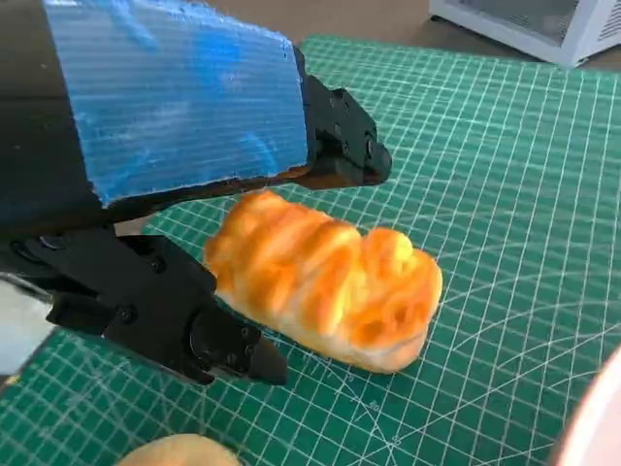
pixel column 576, row 161 to the loaf near column 325, row 282 dist (cm): 17
pixel column 388, row 427–pixel column 46, row 372 distance (cm): 17
depth of the loaf near column 325, row 282 (cm): 15
nearest to cam (pixel column 583, row 364|pixel column 376, row 199): pixel column 583, row 364
